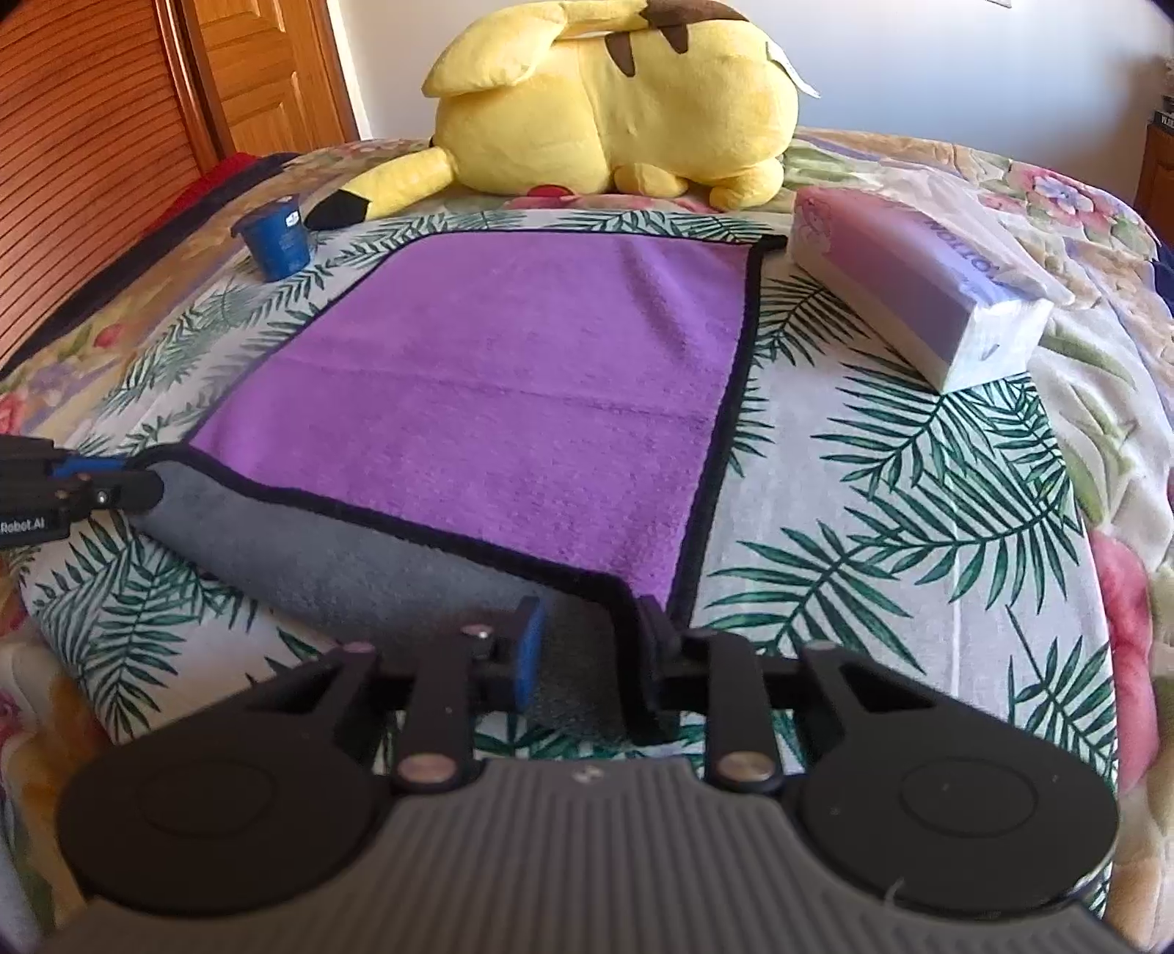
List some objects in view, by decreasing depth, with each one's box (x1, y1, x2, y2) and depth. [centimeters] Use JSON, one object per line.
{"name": "yellow plush toy", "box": [306, 0, 815, 230], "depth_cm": 41.6}
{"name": "blue plastic cup", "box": [231, 195, 310, 282], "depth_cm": 38.1}
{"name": "tissue pack", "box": [789, 186, 1053, 393], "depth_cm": 21.2}

